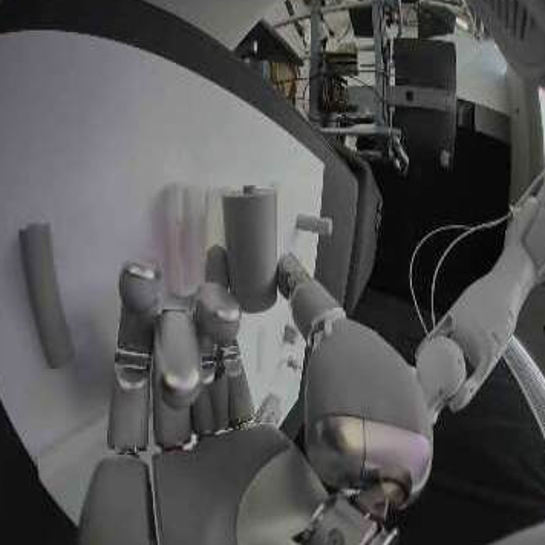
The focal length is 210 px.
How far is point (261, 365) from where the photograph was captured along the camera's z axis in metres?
0.24

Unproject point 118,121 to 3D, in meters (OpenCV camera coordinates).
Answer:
(-0.077, -0.066, 0.079)

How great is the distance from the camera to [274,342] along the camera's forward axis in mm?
257

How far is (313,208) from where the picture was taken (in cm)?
29.8

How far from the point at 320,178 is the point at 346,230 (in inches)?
10.84

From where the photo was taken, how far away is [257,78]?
0.543 feet

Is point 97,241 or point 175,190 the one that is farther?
point 175,190

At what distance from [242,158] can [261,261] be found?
3.35 inches

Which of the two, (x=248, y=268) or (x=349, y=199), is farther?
(x=349, y=199)

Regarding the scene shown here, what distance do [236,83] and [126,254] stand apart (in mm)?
137

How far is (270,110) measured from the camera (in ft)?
0.62

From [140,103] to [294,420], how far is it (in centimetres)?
54.3

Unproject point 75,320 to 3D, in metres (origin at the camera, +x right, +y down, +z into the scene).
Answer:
(-0.099, 0.016, 0.073)

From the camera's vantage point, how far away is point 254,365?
22.5 centimetres

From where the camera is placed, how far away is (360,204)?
0.91 meters

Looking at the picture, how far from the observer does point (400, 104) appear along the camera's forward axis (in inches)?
32.01

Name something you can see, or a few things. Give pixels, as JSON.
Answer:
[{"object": "longer rod", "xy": [42, 316]}, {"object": "short grey peg", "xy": [250, 244]}]

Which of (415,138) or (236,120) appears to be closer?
(236,120)
